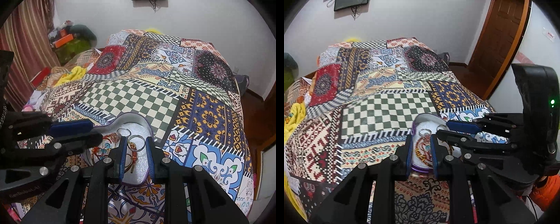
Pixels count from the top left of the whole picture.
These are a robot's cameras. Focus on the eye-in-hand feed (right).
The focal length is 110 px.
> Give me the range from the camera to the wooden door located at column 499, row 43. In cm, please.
111.6 cm
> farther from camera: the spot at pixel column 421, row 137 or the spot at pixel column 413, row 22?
The spot at pixel column 413, row 22
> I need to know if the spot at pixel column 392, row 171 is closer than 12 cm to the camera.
Yes
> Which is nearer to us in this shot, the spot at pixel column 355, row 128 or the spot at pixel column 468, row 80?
The spot at pixel column 355, row 128
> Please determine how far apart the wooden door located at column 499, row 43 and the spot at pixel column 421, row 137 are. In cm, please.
196.6 cm
